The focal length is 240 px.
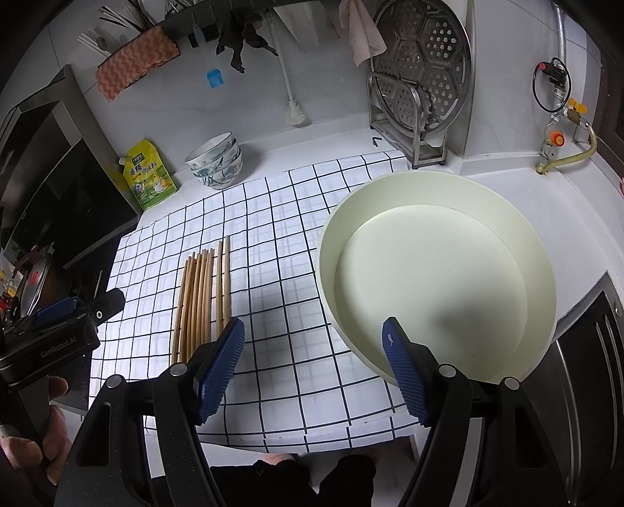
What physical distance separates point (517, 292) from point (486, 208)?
0.127m

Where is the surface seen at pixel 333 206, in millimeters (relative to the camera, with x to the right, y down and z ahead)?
(34, -99, 393)

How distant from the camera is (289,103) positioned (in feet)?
1.506

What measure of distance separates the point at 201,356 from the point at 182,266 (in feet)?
1.161

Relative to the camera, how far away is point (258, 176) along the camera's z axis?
0.494 metres

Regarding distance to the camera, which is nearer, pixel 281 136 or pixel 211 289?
pixel 211 289

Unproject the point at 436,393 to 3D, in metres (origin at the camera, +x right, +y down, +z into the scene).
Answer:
(0.042, 0.044, 0.066)

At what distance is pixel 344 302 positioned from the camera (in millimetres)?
269

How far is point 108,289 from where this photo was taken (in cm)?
38.7

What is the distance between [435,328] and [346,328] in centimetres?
9.9

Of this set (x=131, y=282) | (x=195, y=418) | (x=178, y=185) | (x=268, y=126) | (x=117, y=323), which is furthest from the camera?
(x=178, y=185)

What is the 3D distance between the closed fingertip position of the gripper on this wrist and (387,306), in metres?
0.152

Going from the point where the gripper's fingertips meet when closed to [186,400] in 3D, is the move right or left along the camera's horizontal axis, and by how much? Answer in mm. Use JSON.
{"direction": "left", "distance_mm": 44}

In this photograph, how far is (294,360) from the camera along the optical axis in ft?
0.867

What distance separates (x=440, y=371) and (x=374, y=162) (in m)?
0.409

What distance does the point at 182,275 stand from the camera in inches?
14.61

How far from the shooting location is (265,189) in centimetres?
43.7

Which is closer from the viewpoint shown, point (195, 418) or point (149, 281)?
point (195, 418)

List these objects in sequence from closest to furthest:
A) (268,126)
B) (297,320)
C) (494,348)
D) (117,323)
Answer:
(494,348), (297,320), (117,323), (268,126)

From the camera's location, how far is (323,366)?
0.834 feet

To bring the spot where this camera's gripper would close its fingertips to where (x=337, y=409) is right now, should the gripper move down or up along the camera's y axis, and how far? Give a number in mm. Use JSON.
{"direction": "down", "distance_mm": 116}

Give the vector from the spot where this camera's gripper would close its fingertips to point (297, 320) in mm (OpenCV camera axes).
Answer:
(-20, 32, 163)

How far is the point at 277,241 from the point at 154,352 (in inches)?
10.53

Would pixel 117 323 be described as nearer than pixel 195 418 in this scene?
No

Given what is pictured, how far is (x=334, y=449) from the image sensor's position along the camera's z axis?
0.201 m

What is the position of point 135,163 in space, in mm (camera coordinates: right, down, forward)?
(-469, -268, 459)

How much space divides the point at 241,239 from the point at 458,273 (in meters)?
0.331
